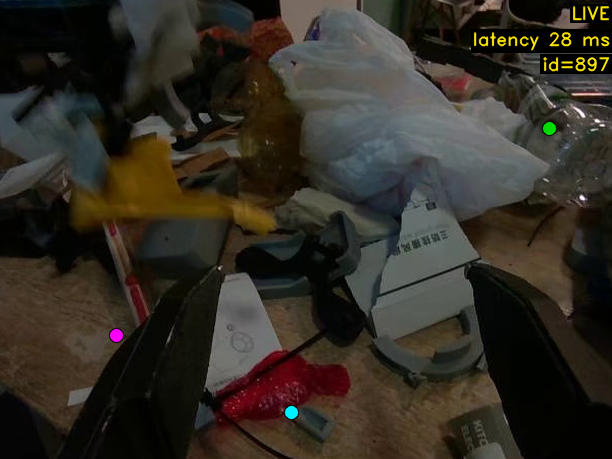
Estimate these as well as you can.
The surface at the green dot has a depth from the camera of 280 mm.
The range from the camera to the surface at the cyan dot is 211 mm.
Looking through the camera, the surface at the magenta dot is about 260 mm away.
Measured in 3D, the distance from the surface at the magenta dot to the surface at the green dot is 315 mm.
